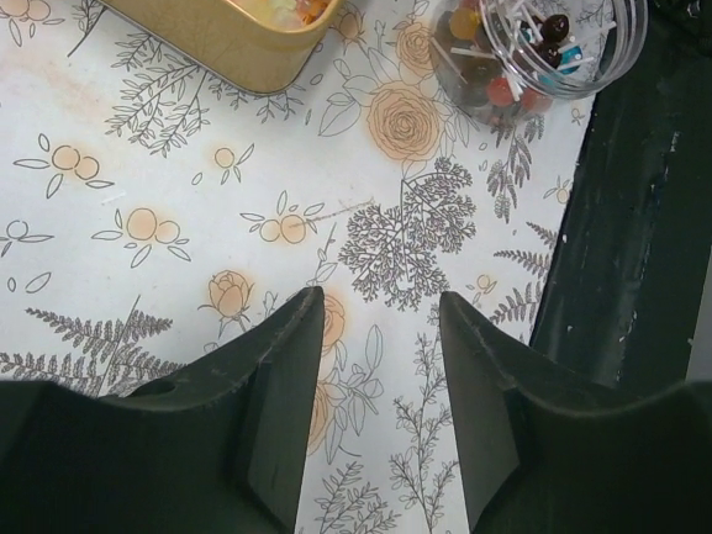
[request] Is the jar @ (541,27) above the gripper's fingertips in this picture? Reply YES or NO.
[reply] YES
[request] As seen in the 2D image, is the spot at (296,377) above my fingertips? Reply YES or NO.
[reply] NO
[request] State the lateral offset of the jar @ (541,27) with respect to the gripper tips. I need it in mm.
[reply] 82 right
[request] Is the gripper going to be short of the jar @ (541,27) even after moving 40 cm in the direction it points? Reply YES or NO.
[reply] NO
